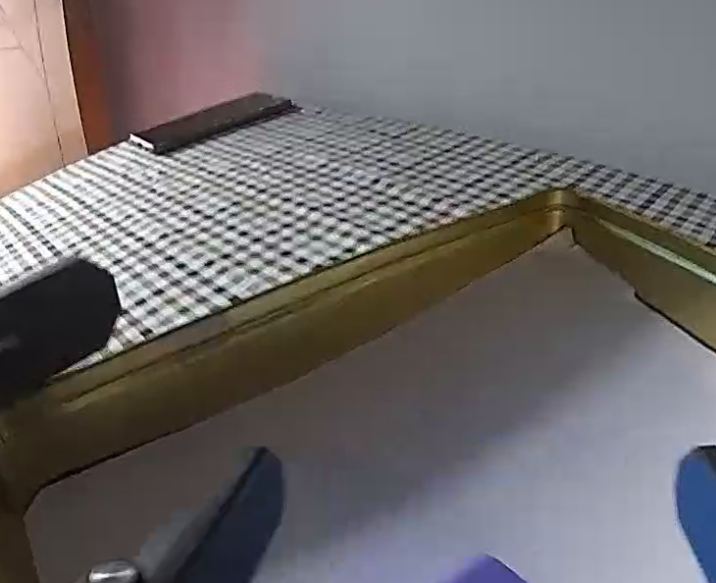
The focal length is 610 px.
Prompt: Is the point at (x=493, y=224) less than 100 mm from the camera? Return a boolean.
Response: false

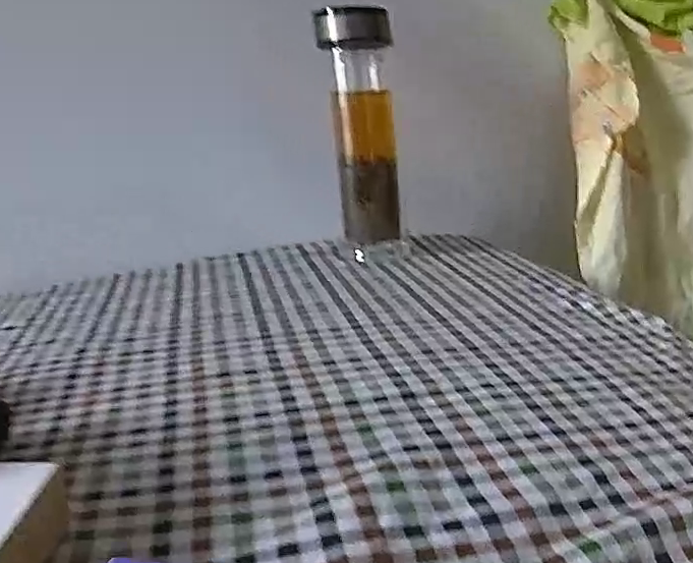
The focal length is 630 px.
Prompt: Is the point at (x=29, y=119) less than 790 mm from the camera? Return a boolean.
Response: true

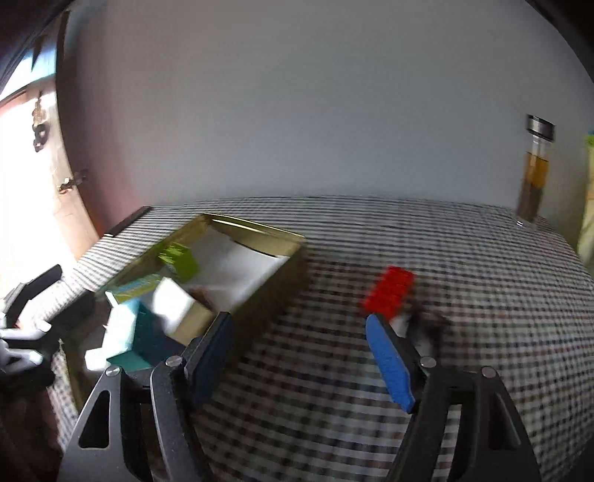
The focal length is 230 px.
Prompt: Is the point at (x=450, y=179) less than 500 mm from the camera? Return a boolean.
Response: true

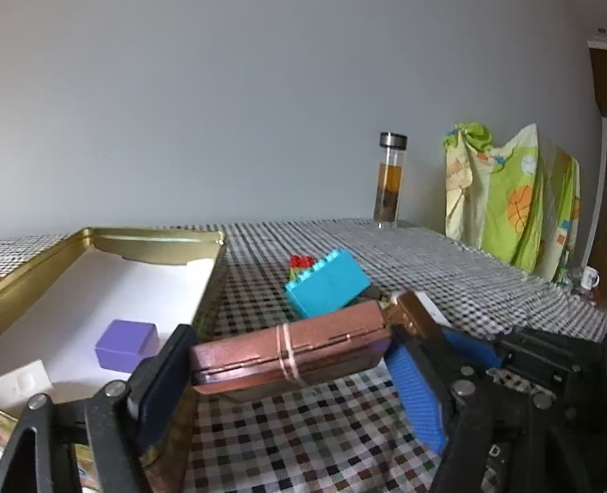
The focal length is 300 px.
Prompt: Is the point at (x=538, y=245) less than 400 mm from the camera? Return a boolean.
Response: false

